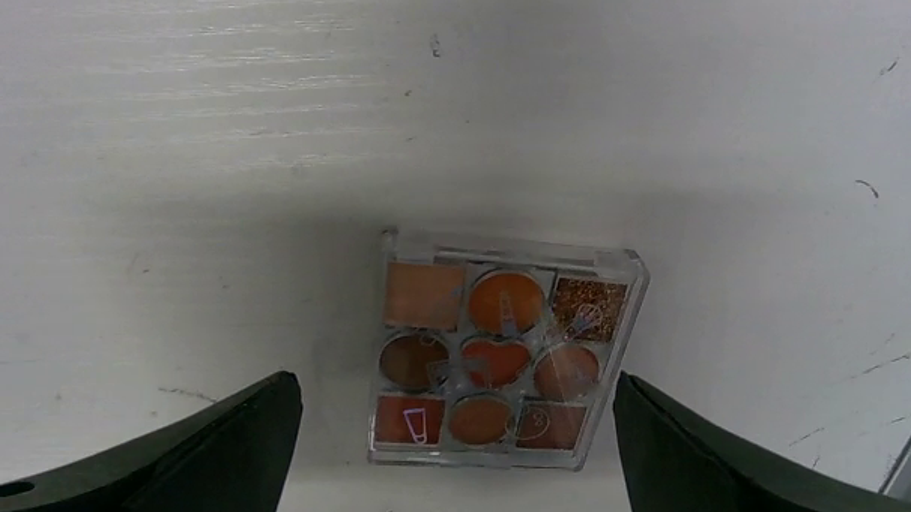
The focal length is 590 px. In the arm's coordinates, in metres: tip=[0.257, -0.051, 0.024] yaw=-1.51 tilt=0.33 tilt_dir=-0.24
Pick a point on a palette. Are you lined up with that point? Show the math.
Palette: pixel (502, 334)
Going straight down, the gripper lands at: (454, 363)
Error right in the image ≈ 0.013 m
Error up in the image ≈ 0.009 m
Image right, in the arm's axes = (cos(yaw), sin(yaw)) = (cos(-1.51), sin(-1.51)) = (0.061, -0.998)
Image up, in the arm's axes = (-sin(yaw), cos(yaw)) = (0.998, 0.061)
Move = error right * image right + error up * image up = 0.013 * (0.061, -0.998) + 0.009 * (0.998, 0.061) = (0.010, -0.012) m
New position = tip + move = (0.257, -0.051) + (0.010, -0.012) = (0.267, -0.063) m
Length of the move = sqrt(0.010^2 + (-0.012)^2) = 0.016 m
Lined up (within 0.02 m)? 0.016 < 0.02, so yes
